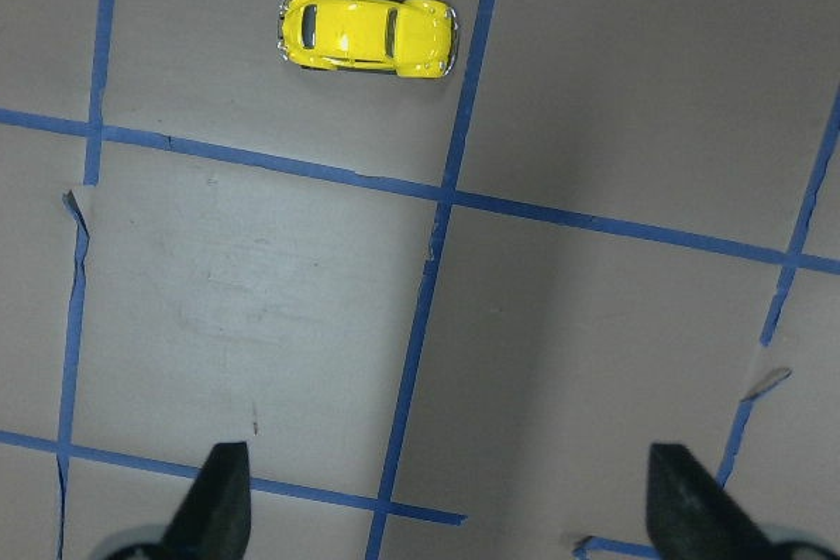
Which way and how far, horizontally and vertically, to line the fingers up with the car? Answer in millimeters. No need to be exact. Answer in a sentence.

Lining the jaws up with the car requires a translation of 50 mm left and 148 mm up.

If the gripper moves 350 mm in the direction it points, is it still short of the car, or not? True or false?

False.

